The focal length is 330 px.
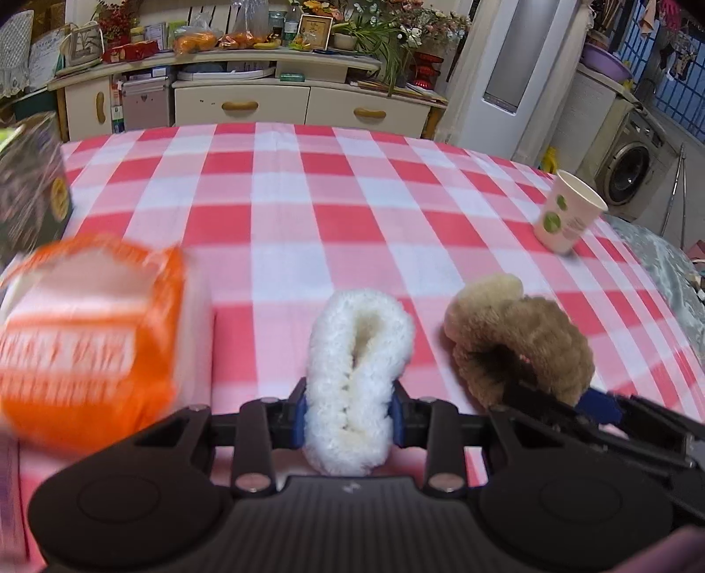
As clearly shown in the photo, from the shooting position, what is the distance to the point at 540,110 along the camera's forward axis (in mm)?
1089

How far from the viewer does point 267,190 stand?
27.9 cm

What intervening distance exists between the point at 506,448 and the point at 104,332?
13.0 centimetres

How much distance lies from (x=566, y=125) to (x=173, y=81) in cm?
199.5

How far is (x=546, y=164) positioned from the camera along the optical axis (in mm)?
1552

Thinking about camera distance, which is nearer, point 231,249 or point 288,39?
point 231,249

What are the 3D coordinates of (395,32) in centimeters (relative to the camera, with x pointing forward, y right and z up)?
(102.0, 19.0, 117.4)

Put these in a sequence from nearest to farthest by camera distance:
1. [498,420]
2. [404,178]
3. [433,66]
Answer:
[498,420] < [404,178] < [433,66]

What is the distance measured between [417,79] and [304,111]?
614 millimetres

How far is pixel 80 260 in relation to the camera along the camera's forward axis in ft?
0.34

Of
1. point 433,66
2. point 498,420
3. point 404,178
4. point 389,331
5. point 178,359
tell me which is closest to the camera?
point 498,420

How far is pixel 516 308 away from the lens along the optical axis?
0.511 ft

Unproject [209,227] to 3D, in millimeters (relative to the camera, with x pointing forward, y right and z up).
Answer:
(234, -110, 63)

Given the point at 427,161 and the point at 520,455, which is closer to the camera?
the point at 520,455

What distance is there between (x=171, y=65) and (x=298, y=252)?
49.88 inches

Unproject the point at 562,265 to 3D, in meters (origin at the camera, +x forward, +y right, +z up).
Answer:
(0.309, 0.234, 0.048)

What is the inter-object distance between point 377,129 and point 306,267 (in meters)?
1.29

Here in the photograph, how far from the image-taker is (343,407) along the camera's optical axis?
11.9cm

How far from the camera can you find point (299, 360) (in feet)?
0.59

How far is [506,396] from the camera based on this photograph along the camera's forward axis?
0.506ft

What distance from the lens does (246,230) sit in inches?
9.43

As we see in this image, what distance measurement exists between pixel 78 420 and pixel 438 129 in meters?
1.59

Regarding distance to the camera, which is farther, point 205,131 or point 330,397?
point 205,131
